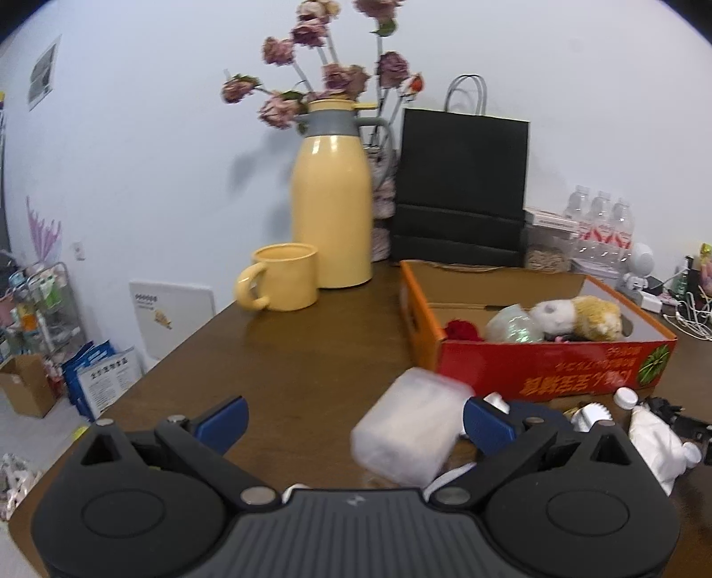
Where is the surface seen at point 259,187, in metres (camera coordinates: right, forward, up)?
(-0.250, 0.773, 0.343)

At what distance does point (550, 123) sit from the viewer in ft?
1.785

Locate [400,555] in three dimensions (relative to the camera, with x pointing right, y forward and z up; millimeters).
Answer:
(7, 44, -38)

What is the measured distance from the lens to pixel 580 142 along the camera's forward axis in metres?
0.541

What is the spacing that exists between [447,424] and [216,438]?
0.533 ft

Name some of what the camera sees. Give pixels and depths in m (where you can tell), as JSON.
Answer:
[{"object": "yellow thermos", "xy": [332, 209], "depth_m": 0.484}, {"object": "yellow mug", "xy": [281, 278], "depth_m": 0.439}, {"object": "clear plastic box", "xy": [412, 434]}, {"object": "clear bag", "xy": [512, 323]}, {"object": "red rose", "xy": [461, 330], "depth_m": 0.351}]

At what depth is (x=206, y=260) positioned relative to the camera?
0.905m

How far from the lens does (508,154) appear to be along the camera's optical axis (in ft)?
1.690

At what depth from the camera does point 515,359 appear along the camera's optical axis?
0.254 meters

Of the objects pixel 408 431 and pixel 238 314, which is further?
pixel 238 314

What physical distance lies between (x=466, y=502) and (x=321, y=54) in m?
0.845

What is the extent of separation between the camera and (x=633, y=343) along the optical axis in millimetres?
252

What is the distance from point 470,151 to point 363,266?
1.001 feet

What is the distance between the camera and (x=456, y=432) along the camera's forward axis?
0.219 m

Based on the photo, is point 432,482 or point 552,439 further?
point 432,482

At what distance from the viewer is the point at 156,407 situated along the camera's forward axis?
0.876 ft

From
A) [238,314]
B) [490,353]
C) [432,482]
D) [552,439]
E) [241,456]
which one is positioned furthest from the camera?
[238,314]

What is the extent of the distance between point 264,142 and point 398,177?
0.375m
